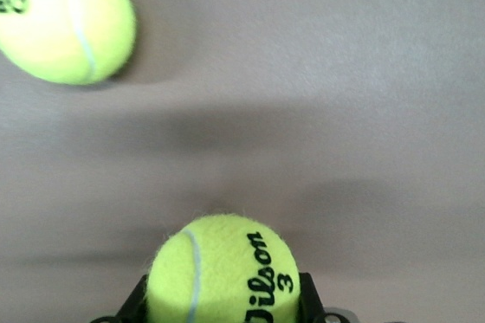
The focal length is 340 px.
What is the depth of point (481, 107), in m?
0.194
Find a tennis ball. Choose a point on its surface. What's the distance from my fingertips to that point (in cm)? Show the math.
Where the fingertips would meet: pixel (226, 287), depth ≈ 16.4 cm
Tennis ball: pixel (223, 283), depth ≈ 11.4 cm
Forward = object depth - fingertip depth = 11.4 - 16.4 = -5.0 cm
Right of the fingertips ≈ 0.2 cm
Down from the fingertips ≈ -1.9 cm
Distance = sqrt(forward^2 + right^2 + down^2) = sqrt((-5.0)^2 + 0.2^2 + (-1.9)^2) = 5.4 cm
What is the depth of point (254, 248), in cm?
12.6
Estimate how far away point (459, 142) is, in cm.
19.9
